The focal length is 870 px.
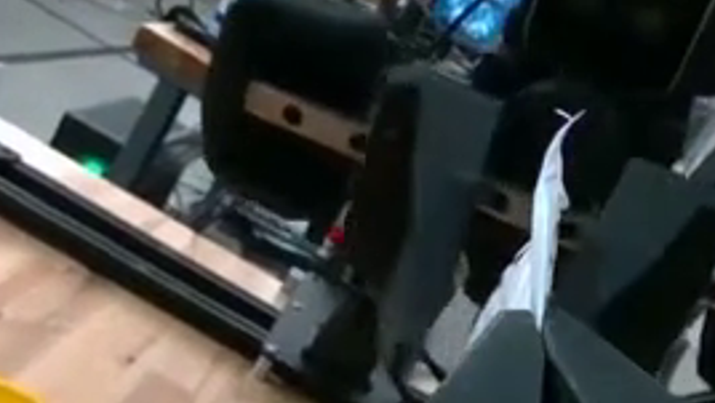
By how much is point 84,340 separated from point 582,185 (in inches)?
18.59

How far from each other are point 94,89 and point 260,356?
149.38 inches

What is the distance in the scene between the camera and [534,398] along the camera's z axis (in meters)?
0.081

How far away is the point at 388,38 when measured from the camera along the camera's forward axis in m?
0.229

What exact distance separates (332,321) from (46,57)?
3894 millimetres

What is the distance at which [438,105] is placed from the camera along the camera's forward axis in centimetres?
20.5

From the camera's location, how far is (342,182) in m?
0.248

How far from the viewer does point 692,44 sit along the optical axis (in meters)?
0.213

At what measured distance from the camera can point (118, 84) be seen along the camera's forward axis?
458.8 centimetres

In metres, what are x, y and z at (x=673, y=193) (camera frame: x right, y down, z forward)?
(0.074, -0.002, 0.194)

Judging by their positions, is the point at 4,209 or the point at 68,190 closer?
the point at 4,209

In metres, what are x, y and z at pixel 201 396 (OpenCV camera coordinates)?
(-0.108, 0.137, 0.623)

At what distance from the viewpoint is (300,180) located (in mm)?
249

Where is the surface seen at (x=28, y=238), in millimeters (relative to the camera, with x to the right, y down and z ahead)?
(-254, 29, 706)

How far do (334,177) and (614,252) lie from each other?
90mm

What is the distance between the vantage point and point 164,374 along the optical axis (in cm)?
62.5

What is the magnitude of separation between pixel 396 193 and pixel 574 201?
0.050 m

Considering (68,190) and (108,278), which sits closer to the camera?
(108,278)

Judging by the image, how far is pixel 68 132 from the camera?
7.377 ft

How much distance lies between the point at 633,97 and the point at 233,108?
0.355 ft
